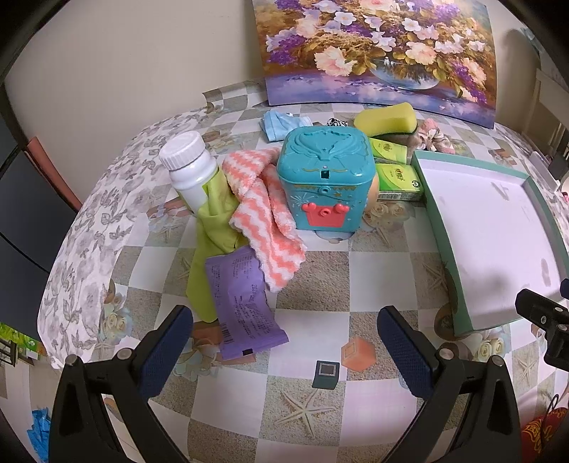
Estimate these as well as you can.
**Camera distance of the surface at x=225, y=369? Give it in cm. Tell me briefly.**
I'd say 17.0 cm.

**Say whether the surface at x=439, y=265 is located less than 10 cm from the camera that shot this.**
No

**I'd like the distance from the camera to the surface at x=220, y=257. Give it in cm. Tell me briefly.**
Approximately 21.1 cm.

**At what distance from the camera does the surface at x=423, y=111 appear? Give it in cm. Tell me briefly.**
35.0 cm, roughly.

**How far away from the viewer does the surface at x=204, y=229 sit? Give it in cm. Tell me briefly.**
23.7 cm.

